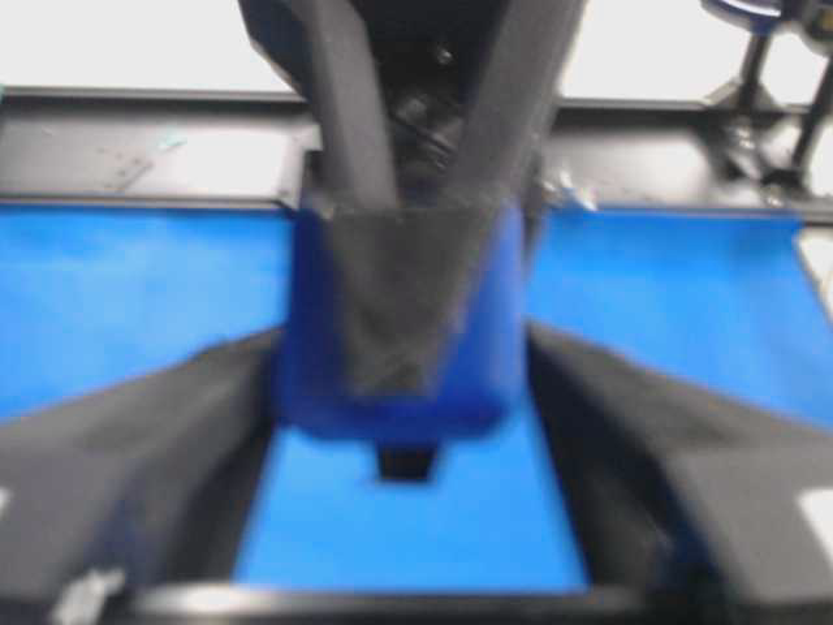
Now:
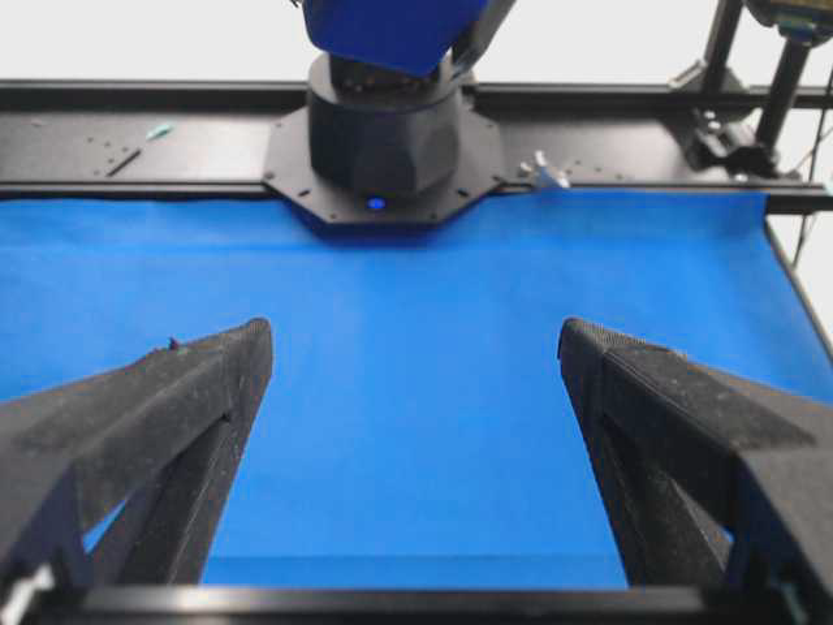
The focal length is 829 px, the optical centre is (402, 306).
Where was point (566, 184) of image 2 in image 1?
[592, 206]
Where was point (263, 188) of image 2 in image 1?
[277, 205]
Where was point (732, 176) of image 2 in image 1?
[763, 199]
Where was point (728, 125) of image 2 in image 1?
[761, 146]
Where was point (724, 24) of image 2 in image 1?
[759, 44]
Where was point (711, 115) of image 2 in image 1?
[743, 134]
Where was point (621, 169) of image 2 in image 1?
[650, 190]
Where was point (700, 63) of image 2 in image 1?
[735, 81]
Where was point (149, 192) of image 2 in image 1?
[158, 206]
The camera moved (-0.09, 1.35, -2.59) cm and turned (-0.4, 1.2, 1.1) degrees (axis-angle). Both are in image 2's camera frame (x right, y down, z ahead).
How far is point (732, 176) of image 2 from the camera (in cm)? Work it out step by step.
Same point in image 1: (763, 199)
Lens distortion: small
With the camera's turn undone = (763, 199) rotated by (0.4, -1.2, -1.1) degrees = (741, 187)
Parallax in y = 187 − 176 = 11 px
Pixels from centre = 187 − 306 = -119 px
Depth = (focal length × move down − pixels from centre × move ahead) ÷ parallax = (829 × 1.35 − (-119) × (-2.59)) ÷ 11 = (1119.15 − 308.21) ÷ 11 = 810.94 ÷ 11 = 73.7 cm
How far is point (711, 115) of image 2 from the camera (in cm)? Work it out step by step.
Same point in image 1: (743, 134)
Lens distortion: small
With the camera's turn undone = (743, 134) rotated by (0.4, -1.2, -1.1) degrees = (720, 123)
Parallax in x = 720 − 711 = 9 px, too small to triangulate
Depth ≈ 80.1 cm
